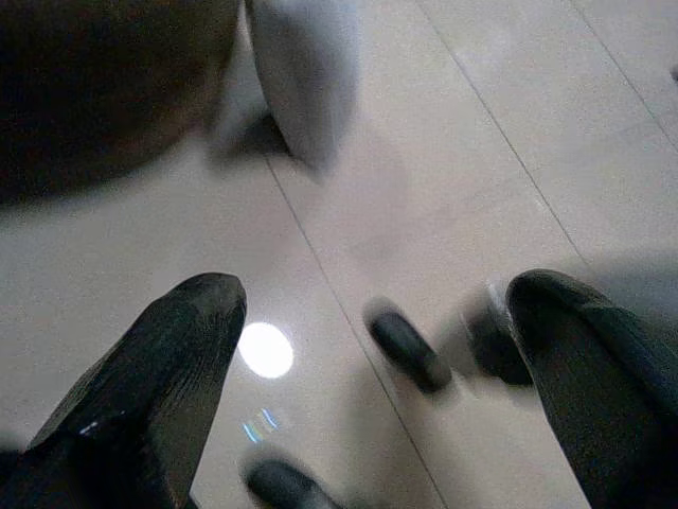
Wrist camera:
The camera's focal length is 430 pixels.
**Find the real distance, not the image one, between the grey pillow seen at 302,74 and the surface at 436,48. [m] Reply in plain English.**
Around 0.562 meters.

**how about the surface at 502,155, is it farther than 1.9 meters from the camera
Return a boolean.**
false

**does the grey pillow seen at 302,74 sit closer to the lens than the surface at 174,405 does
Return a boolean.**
false

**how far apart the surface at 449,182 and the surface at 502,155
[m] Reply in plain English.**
About 0.174 meters apart.

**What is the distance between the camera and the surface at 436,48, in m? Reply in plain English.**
1.037 meters or so.

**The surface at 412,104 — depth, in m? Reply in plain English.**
It's about 0.958 meters away.

